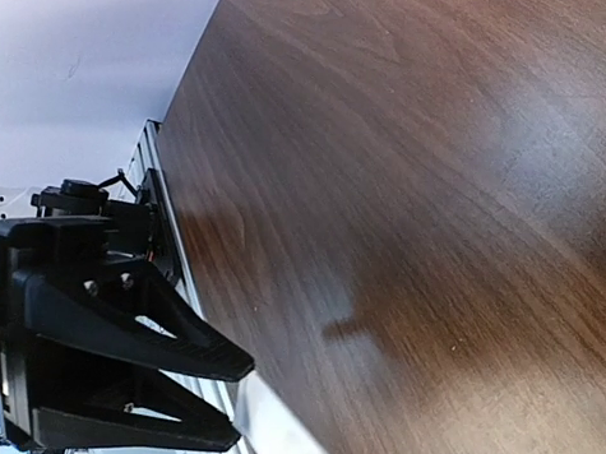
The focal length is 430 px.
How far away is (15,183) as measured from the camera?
0.62m

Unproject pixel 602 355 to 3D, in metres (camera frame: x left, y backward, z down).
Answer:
(-0.116, -0.134, 0.047)

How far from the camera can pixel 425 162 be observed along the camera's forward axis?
220 millimetres

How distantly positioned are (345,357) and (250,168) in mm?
186

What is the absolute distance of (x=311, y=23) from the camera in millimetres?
326

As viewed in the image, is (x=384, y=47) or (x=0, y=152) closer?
(x=384, y=47)

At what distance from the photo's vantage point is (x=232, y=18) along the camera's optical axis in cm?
45.3

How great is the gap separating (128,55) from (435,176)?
19.60 inches

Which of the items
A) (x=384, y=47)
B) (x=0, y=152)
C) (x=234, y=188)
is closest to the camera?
(x=384, y=47)

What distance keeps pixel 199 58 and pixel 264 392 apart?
0.48m

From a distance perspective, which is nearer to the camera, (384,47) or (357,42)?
(384,47)

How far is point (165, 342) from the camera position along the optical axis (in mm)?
134

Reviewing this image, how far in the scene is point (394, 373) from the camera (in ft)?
0.69

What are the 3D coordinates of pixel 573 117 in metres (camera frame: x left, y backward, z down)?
(-0.116, -0.158, -0.048)

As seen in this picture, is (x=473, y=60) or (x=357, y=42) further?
(x=357, y=42)

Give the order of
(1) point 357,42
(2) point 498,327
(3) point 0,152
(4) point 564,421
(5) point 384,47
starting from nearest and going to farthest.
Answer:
(4) point 564,421
(2) point 498,327
(5) point 384,47
(1) point 357,42
(3) point 0,152

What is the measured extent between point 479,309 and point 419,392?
0.05 metres

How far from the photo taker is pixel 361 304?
0.24 m

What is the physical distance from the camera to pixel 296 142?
1.035ft

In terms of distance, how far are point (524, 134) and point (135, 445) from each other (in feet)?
0.67

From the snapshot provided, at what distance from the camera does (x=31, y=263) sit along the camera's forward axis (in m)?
0.14

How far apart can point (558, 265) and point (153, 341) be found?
15.7 cm

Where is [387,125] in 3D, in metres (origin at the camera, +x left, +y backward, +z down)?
(-0.049, -0.246, -0.059)
